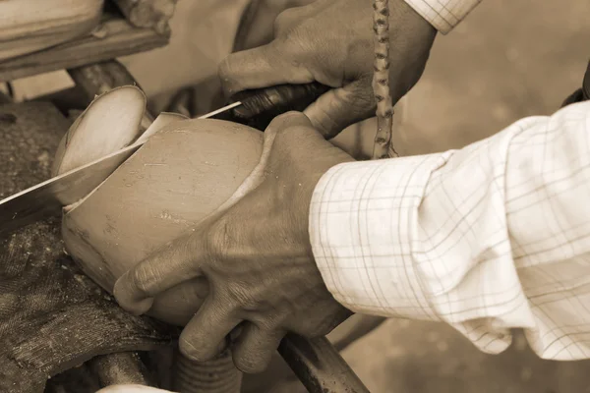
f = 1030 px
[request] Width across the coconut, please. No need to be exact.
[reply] 140mm
